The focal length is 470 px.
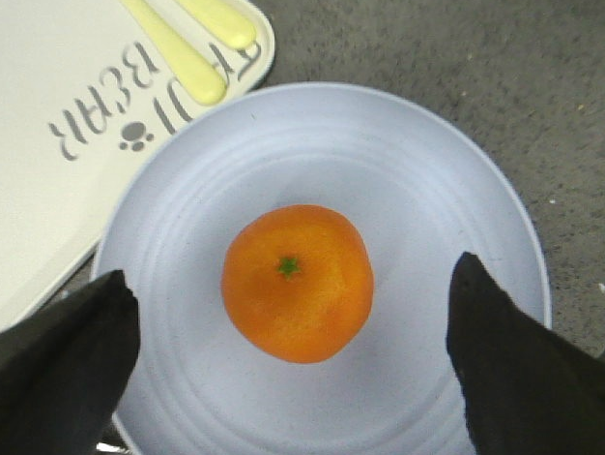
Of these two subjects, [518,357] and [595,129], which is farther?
[595,129]

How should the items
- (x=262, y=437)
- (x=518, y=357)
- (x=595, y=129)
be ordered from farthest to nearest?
(x=595, y=129) → (x=262, y=437) → (x=518, y=357)

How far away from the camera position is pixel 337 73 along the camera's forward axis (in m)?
0.297

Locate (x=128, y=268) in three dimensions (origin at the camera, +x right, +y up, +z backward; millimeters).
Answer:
(-92, -22, -253)

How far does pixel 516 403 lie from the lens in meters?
0.082

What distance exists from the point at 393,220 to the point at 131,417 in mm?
170

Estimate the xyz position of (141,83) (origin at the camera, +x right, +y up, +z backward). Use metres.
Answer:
(-0.101, 0.090, -0.296)

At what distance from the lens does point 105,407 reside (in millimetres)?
93

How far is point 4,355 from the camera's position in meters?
0.070

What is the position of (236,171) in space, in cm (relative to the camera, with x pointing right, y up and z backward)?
(-3.9, 3.2, -27.5)

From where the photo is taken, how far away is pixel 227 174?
0.275m

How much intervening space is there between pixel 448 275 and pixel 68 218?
21.8cm

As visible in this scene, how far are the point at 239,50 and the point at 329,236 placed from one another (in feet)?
0.511

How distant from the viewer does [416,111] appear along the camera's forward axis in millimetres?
253

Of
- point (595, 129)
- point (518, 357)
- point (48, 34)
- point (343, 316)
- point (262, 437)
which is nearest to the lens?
point (518, 357)

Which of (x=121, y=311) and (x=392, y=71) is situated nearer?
(x=121, y=311)

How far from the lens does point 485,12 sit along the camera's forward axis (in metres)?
0.302

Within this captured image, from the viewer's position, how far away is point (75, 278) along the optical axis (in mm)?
269

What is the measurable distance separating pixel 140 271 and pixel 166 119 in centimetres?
9.5

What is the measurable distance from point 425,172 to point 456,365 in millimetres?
175

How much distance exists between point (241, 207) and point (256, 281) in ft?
0.258

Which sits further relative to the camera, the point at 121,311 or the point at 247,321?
the point at 247,321

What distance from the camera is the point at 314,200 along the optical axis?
10.81 inches
